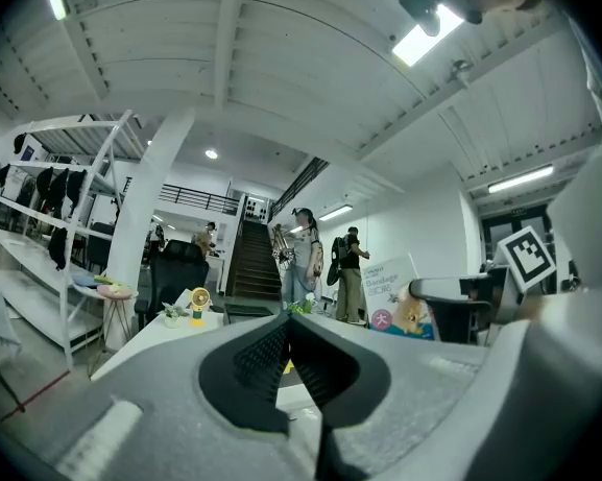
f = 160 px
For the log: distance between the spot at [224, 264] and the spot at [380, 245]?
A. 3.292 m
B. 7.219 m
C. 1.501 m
A. 3.292 m
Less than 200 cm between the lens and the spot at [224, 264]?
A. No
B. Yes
A. No
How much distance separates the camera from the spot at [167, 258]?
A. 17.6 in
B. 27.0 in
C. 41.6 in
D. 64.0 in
C. 41.6 in
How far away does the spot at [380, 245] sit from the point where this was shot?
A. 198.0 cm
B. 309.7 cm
B. 309.7 cm
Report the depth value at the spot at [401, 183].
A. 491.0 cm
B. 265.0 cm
B. 265.0 cm
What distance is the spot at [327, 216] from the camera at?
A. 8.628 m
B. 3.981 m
B. 3.981 m
